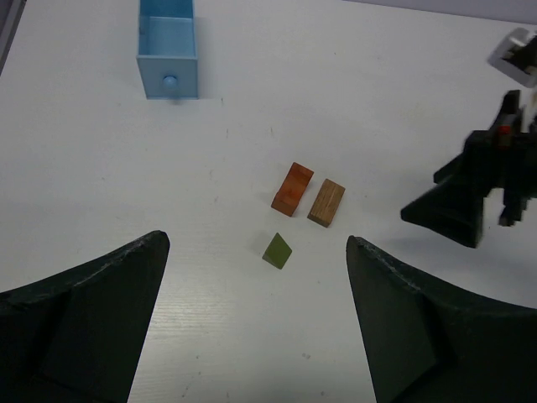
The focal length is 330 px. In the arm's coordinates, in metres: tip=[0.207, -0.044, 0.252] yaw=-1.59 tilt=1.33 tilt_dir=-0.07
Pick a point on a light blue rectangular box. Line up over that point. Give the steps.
Light blue rectangular box: pixel (166, 56)
Where the gripper would land: (224, 312)
Gap right in the picture ~ -0.093 m
Gap up in the picture ~ 0.285 m
Picture right, in the arm's axes = (cos(yaw), sin(yaw)) = (cos(-1.59), sin(-1.59)) = (-0.019, -1.000)
Picture up, in the arm's axes = (-sin(yaw), cos(yaw)) = (1.000, -0.019)
Move = gap right * picture right + gap up * picture up = -0.093 * (-0.019, -1.000) + 0.285 * (1.000, -0.019) = (0.287, 0.088) m
New position = tip + move = (0.207, -0.044) + (0.287, 0.088) = (0.494, 0.044) m
Distance to move = sqrt(0.287**2 + 0.088**2) = 0.300 m
Lined up to begin with (within 0.02 m)? 0.300 >= 0.02, so no
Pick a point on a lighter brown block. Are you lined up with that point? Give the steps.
Lighter brown block: pixel (325, 206)
Where the gripper would land: (224, 312)
Gap right in the picture ~ 0.119 m
Gap up in the picture ~ 0.132 m
Picture right, in the arm's axes = (cos(yaw), sin(yaw)) = (cos(-1.59), sin(-1.59)) = (-0.019, -1.000)
Picture up, in the arm's axes = (-sin(yaw), cos(yaw)) = (1.000, -0.019)
Move = gap right * picture right + gap up * picture up = 0.119 * (-0.019, -1.000) + 0.132 * (1.000, -0.019) = (0.130, -0.122) m
New position = tip + move = (0.207, -0.044) + (0.130, -0.122) = (0.337, -0.166) m
Distance to move = sqrt(0.130**2 + (-0.122)**2) = 0.178 m
Lined up (within 0.02 m)? 0.178 >= 0.02, so no
